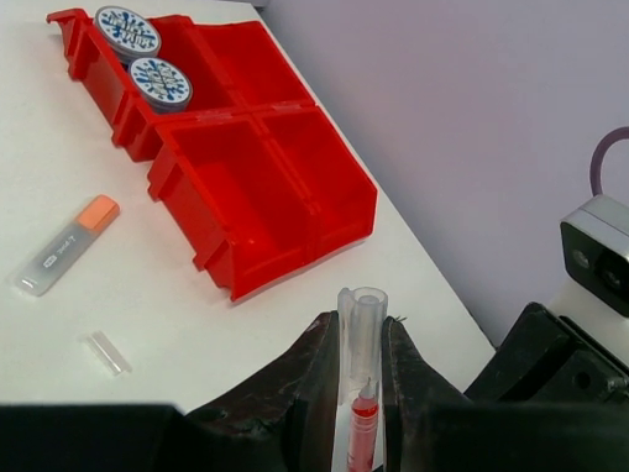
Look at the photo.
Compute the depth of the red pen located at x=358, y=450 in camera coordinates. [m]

0.173 m

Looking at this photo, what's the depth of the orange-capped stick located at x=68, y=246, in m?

0.421 m

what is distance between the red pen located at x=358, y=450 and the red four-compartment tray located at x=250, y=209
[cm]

45.9 cm

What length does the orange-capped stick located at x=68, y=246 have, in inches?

4.4 in

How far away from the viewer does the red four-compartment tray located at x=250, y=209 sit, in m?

0.584 m

